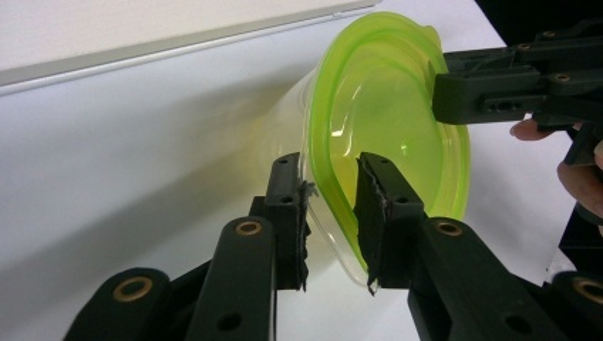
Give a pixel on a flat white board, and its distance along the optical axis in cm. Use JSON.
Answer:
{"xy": [142, 29], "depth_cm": 14.7}

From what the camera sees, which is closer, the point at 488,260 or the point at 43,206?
the point at 488,260

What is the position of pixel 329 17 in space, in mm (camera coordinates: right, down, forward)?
(21, -117, 234)

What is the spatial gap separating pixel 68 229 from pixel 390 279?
0.394 ft

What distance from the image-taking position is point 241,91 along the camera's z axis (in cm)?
17.7

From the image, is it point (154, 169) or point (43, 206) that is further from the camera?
point (154, 169)

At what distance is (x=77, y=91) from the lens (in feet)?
0.45

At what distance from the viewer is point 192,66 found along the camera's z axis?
169mm

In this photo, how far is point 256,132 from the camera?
0.17 m

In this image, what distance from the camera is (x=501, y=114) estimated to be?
129 millimetres

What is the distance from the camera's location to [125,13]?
14.5cm

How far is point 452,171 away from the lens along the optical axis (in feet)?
0.49

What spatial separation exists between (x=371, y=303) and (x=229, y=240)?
0.13 meters

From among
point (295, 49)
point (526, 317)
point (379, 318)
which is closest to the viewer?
point (526, 317)

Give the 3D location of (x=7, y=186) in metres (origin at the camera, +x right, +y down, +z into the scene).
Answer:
(-0.110, 0.006, 0.115)

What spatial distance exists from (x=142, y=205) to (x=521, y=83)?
0.16m

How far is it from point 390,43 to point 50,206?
0.493 ft

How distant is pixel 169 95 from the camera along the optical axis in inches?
6.17
